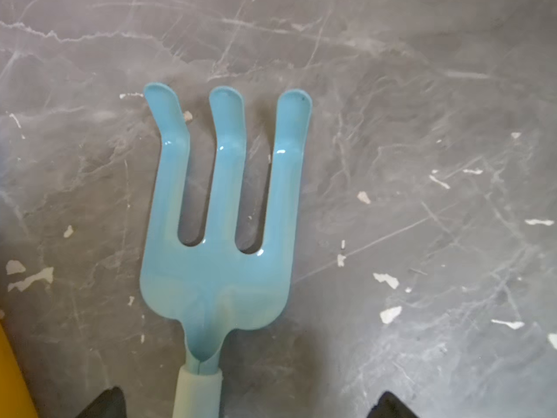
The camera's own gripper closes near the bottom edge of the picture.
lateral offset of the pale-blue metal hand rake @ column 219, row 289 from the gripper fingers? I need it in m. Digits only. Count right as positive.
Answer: -0.009
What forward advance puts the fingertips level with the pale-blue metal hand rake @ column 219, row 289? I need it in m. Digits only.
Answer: 0.045
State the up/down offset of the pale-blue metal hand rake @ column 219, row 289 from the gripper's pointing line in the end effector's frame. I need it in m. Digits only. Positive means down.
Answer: -0.012
